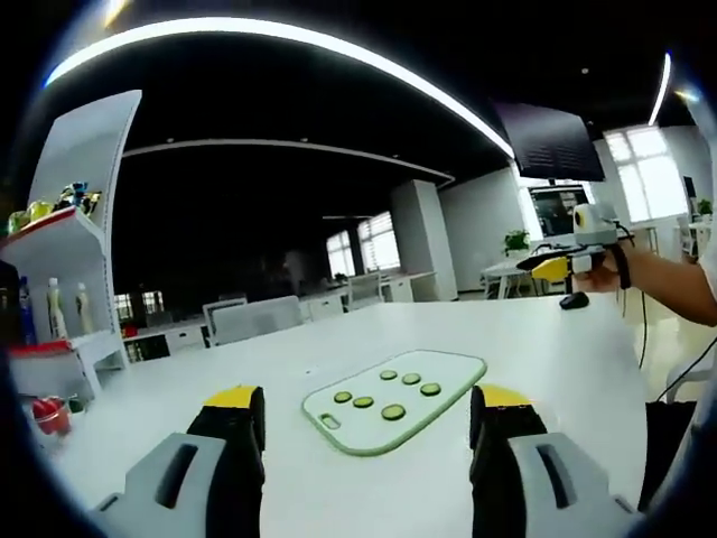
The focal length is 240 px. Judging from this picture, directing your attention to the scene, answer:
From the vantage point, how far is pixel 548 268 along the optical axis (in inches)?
9.38

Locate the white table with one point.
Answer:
[280, 476]

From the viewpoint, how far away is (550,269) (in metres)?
0.237

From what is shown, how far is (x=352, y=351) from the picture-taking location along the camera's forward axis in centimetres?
59.4

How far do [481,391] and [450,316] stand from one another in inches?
27.42

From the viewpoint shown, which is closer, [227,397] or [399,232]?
[227,397]

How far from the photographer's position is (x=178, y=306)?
2.837m

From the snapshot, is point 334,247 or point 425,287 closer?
point 425,287

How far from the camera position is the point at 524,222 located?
3.720m

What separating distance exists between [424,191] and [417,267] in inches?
60.49

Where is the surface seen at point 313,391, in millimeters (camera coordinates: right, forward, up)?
(-95, 384, -215)

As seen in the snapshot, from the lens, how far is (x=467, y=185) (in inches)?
181.71

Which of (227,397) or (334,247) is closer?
(227,397)

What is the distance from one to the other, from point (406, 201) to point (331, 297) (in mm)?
2843

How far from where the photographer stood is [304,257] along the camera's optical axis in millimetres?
4395

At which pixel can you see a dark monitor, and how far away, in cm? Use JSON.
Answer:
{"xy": [549, 140], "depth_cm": 62.3}

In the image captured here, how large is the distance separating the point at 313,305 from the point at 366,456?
7.788ft

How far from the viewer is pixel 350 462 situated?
0.194 metres

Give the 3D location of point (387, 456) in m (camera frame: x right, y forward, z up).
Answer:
(0.023, 0.195, -0.195)

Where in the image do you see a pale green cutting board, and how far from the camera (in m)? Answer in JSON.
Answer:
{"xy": [417, 395], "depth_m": 0.310}
